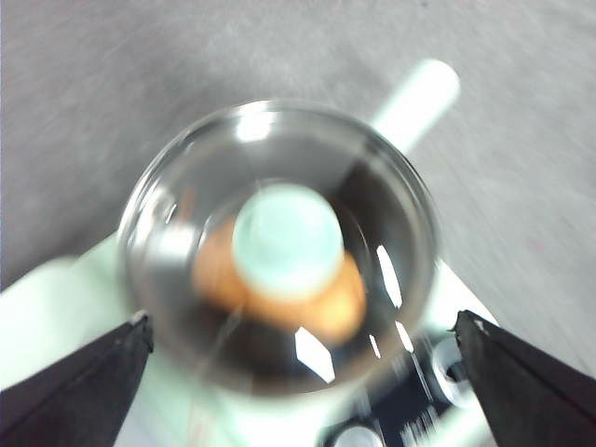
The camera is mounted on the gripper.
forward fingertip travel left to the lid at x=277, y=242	0.05 metres.
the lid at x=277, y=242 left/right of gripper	Left.
